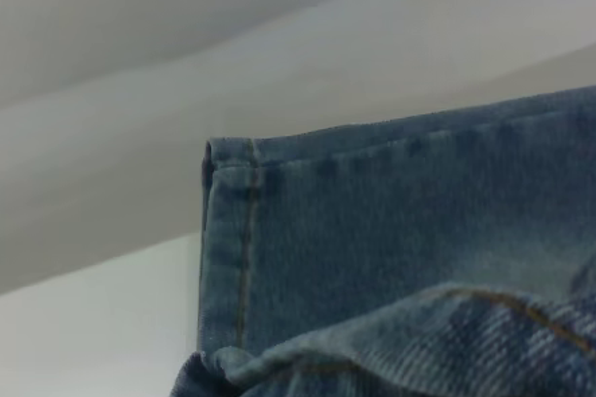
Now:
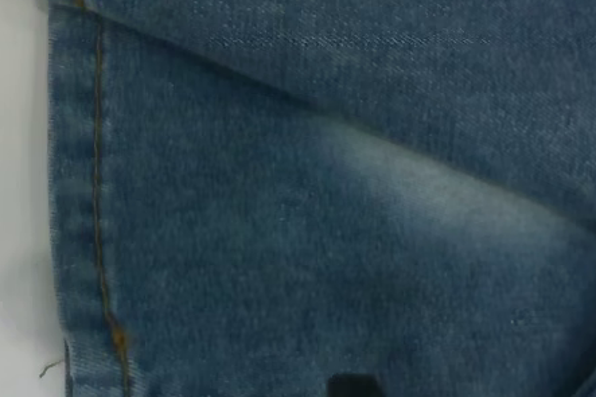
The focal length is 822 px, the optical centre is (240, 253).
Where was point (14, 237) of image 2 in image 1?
out of view
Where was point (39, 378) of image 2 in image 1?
out of view
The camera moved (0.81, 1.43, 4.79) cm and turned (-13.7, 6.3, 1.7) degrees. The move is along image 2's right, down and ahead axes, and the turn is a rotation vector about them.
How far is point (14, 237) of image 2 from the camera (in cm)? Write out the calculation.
Same point in image 1: out of view, so can't triangulate
Estimated depth ≈ 24.4 cm
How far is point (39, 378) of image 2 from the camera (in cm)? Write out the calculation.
Same point in image 1: out of view, so can't triangulate
Estimated depth ≈ 23.8 cm
